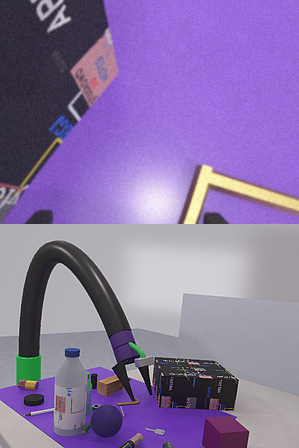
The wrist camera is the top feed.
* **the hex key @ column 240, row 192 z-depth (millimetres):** 90
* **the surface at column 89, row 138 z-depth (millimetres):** 104
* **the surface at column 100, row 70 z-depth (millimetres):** 97
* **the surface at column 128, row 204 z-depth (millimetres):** 94
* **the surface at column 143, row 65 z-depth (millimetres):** 117
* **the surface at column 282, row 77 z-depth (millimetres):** 117
